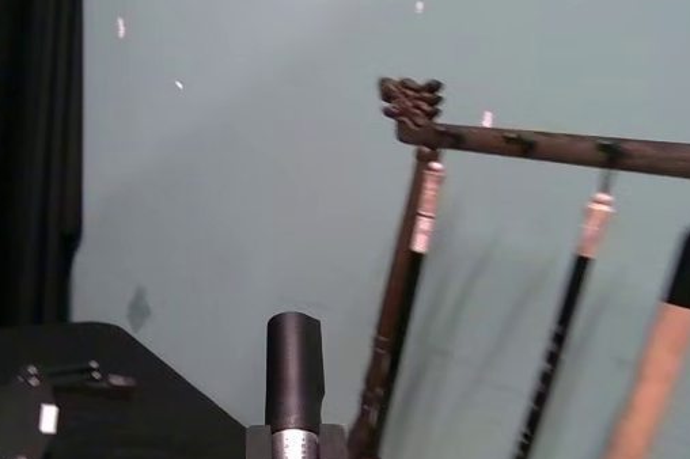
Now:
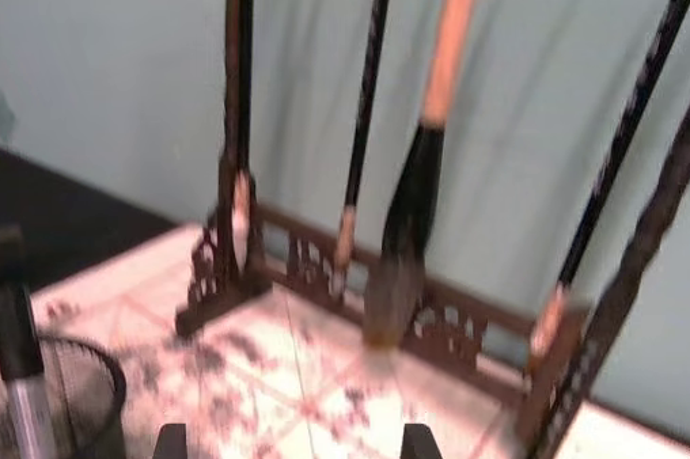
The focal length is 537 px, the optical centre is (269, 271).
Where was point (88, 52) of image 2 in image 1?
[232, 277]
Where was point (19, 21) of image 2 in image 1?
[178, 237]
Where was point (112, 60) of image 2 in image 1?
[251, 289]
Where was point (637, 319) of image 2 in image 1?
out of view
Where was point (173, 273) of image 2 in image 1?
out of view
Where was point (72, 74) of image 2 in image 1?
[212, 291]
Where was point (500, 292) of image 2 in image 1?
out of view
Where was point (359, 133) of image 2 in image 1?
out of view
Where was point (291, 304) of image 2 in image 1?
out of view
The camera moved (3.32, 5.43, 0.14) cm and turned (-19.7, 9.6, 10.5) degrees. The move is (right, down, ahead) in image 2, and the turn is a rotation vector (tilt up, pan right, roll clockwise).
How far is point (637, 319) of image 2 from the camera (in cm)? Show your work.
Match in image 1: out of view, so can't triangulate
Estimated depth ≈ 35.6 cm
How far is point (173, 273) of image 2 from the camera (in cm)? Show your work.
Match in image 1: out of view, so can't triangulate
Estimated depth ≈ 49.1 cm
